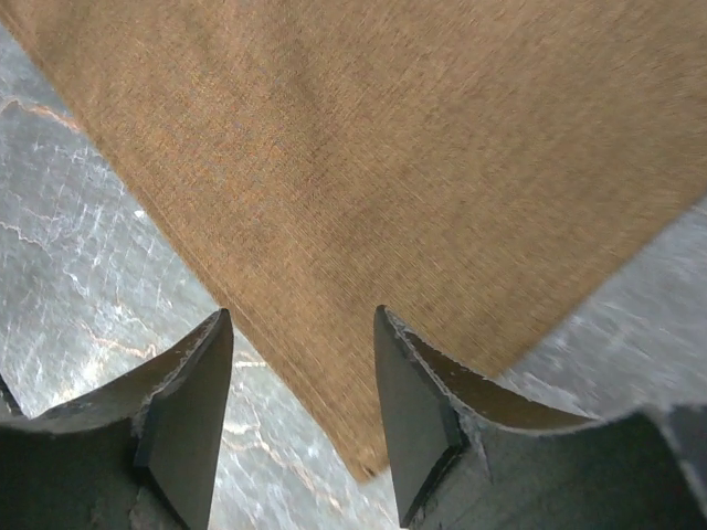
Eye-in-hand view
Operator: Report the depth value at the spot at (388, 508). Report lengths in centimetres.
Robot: 21.5 cm.
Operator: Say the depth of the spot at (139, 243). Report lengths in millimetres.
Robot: 270 mm.
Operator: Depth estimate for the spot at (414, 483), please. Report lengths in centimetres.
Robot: 9.1 cm.
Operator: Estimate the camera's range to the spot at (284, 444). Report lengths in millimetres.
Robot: 232 mm.
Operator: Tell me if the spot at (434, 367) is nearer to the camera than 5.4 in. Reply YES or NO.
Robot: YES.
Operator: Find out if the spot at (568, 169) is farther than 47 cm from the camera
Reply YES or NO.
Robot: NO.
